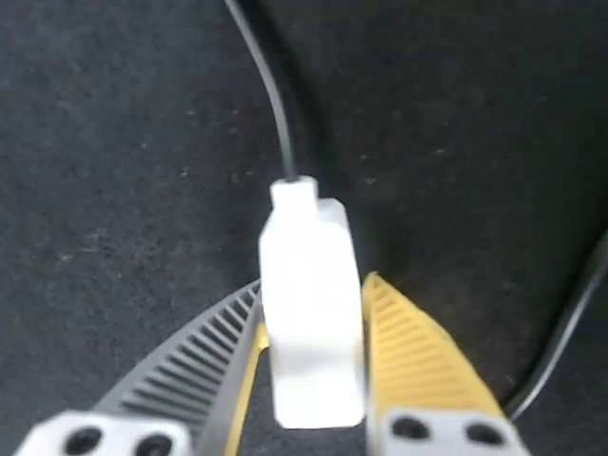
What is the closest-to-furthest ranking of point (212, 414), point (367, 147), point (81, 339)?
1. point (212, 414)
2. point (367, 147)
3. point (81, 339)

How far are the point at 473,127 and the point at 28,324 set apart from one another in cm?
13.4

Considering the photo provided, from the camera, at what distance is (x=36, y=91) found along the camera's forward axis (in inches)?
4.12

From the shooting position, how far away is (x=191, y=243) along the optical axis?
0.116 m

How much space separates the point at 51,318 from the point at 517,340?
0.435 feet

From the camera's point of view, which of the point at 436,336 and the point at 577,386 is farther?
the point at 577,386

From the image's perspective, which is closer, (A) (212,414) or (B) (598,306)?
(A) (212,414)

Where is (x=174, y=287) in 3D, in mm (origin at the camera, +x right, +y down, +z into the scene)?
(-33, 18, 120)

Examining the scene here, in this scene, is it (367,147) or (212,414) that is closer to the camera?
(212,414)

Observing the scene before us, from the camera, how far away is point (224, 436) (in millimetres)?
87

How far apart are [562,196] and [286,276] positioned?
0.070m

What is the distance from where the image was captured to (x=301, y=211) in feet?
0.329

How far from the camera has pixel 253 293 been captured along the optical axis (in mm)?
116

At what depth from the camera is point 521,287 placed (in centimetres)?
11.5

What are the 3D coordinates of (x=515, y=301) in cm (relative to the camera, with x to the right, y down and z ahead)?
(6.0, 2.1, 11.7)

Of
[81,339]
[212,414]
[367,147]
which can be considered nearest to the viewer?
[212,414]

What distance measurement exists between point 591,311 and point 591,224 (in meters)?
0.024

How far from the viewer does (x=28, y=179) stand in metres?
0.112

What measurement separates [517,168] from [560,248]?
0.082 ft

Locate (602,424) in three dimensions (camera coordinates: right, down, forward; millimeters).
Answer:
(90, 59, 124)

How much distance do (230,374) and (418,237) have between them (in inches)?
2.27

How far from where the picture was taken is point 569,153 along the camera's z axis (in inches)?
4.03

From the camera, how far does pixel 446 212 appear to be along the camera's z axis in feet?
0.359
